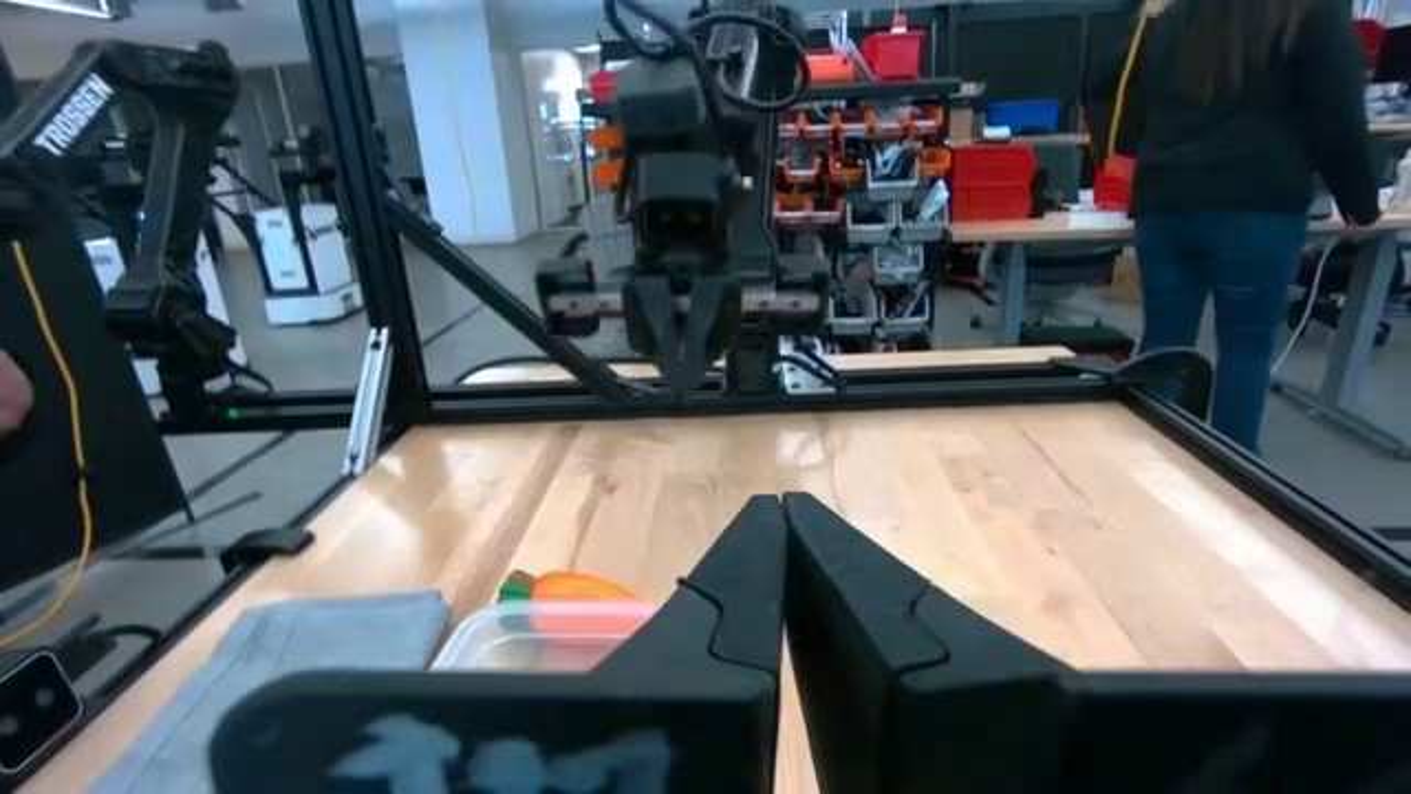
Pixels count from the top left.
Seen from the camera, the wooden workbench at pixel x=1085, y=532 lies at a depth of 19.2 inches.
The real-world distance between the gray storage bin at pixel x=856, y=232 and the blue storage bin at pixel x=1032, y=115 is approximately 79.4 inches.
